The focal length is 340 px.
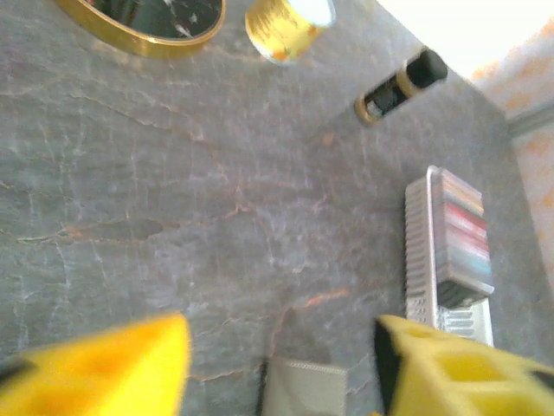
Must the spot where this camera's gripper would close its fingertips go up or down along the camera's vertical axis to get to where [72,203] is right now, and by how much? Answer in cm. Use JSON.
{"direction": "up", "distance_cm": 3.8}

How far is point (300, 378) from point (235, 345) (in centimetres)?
5.7

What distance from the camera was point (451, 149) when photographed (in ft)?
1.843

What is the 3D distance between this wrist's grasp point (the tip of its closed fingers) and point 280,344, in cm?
19.2

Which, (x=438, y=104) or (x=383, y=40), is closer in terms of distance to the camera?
(x=383, y=40)

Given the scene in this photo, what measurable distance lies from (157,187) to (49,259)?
0.275 feet

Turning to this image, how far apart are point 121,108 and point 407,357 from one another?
25.5 cm

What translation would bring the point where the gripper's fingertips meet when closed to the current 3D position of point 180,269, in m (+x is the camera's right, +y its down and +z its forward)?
(-0.067, 0.008, 0.149)

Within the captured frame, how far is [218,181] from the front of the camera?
0.284 m

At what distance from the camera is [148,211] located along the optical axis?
243mm

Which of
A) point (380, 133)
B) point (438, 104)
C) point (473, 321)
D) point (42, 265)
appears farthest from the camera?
point (438, 104)

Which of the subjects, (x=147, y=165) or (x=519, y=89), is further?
(x=519, y=89)

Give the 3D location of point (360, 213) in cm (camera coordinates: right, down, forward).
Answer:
(9.7, 0.5, 37.6)

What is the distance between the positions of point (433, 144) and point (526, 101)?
41.6 cm

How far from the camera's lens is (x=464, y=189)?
41.4 cm

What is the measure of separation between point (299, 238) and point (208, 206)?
0.092 meters

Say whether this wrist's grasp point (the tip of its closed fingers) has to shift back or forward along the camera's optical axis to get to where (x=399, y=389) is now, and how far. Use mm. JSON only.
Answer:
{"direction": "back", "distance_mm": 18}

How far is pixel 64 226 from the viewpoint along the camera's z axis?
8.24 inches

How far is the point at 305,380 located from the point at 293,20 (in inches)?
12.58

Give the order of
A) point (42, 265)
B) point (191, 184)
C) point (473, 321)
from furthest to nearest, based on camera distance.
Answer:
point (473, 321) > point (191, 184) > point (42, 265)

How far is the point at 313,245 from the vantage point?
322 millimetres

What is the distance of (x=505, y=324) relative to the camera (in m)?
0.484

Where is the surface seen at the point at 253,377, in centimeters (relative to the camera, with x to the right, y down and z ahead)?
(-1.4, 12.4, 24.9)

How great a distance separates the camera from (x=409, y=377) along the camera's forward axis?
0.227ft

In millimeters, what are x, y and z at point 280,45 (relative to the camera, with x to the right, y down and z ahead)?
(8, -170, 352)

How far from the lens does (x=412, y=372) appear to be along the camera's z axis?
2.66 inches
